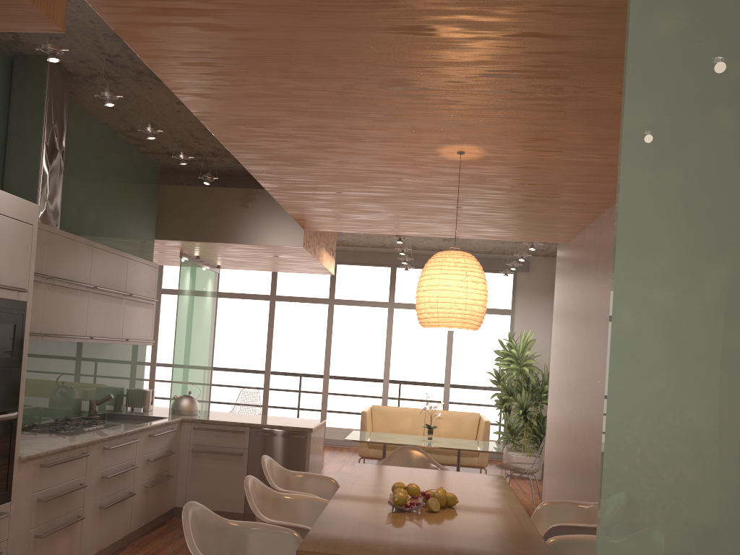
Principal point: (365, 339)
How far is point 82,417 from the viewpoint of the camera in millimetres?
5360

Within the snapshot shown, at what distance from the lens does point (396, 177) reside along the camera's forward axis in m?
4.32

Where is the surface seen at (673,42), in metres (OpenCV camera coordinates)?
(0.47, -0.46, 0.98)

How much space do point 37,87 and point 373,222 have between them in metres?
2.85

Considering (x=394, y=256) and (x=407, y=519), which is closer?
(x=407, y=519)

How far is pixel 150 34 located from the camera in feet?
8.32

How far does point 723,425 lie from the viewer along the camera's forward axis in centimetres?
96

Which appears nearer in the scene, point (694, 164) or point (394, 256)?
point (694, 164)

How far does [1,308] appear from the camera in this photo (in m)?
3.25

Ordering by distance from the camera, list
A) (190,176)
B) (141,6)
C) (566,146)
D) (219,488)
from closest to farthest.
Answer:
(141,6), (566,146), (219,488), (190,176)

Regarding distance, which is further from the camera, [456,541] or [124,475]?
[124,475]

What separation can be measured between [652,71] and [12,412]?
3429mm

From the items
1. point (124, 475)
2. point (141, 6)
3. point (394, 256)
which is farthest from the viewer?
point (394, 256)

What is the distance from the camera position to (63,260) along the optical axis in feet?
14.2

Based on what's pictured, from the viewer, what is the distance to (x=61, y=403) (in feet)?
16.7

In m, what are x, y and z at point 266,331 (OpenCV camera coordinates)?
(-1.70, -0.14, 10.95)

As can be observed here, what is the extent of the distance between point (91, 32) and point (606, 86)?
2996mm

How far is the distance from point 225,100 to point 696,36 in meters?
2.60

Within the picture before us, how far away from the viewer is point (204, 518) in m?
2.94

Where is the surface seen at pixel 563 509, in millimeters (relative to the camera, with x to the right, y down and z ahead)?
(1294, 1114, 4172)

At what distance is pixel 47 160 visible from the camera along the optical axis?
166 inches

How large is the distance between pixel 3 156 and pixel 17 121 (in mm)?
253

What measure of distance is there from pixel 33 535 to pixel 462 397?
25.5 feet
